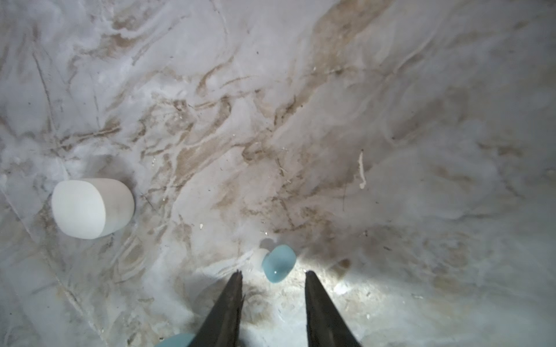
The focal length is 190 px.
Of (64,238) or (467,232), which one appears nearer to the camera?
(467,232)

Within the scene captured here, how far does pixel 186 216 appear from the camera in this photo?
142 mm

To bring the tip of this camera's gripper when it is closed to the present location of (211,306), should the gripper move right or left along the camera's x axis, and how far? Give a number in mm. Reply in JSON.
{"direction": "left", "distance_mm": 46}

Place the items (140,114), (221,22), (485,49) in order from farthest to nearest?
(140,114) → (221,22) → (485,49)

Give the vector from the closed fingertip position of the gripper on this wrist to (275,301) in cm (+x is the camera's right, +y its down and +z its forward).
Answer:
(0.1, 2.8, 3.1)

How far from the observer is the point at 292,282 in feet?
0.40

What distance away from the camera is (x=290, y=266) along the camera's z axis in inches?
4.64

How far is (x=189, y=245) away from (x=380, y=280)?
0.13m

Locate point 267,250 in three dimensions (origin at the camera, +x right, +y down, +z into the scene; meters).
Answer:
(-0.004, 0.047, 0.125)

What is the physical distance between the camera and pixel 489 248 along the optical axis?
9.1 cm

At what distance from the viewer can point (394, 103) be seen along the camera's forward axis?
9.8 centimetres

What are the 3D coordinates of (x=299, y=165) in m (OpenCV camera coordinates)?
(0.015, -0.004, 0.115)

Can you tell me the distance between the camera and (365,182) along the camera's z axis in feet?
0.34

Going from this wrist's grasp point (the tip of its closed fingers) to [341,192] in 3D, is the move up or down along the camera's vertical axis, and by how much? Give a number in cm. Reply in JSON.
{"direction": "up", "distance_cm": 4.0}

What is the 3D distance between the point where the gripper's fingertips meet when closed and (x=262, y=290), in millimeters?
41

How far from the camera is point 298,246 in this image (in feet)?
0.39

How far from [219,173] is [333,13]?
0.11 metres

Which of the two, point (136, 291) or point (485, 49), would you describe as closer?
point (485, 49)

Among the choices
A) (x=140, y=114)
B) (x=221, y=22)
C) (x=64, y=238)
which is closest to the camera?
(x=221, y=22)

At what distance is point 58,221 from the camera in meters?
0.15

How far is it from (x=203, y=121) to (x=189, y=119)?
12 millimetres

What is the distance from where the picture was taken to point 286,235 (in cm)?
12.0

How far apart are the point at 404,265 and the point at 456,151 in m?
0.06

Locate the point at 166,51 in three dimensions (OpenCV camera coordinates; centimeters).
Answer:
(-7.6, -7.9, 13.6)

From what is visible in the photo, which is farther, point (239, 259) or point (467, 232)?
point (239, 259)

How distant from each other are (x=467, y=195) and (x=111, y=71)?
24.4cm

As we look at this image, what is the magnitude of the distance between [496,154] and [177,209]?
18.4cm
